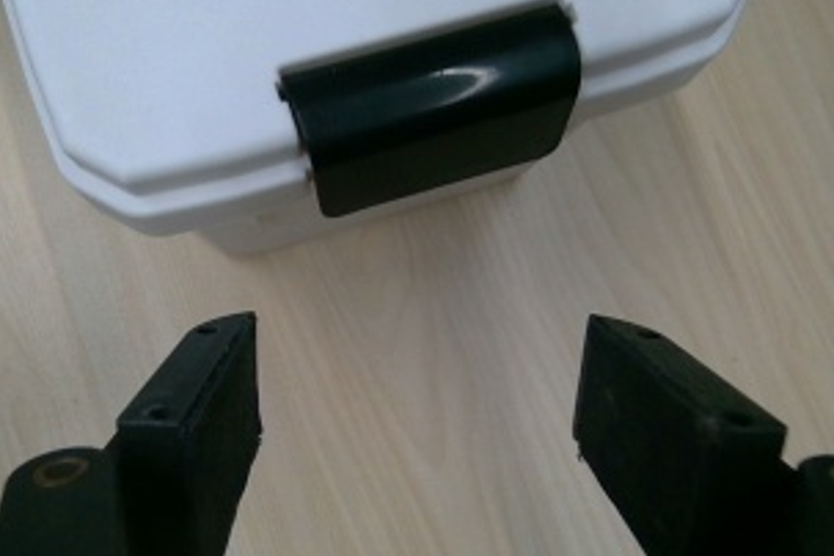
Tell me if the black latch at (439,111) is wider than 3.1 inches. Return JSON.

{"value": false}

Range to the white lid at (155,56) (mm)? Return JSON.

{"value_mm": 133}

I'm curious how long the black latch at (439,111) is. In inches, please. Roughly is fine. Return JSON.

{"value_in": 3}

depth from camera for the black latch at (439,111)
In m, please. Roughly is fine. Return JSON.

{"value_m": 0.14}

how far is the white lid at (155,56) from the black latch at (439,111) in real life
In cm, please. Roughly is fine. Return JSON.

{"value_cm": 6}

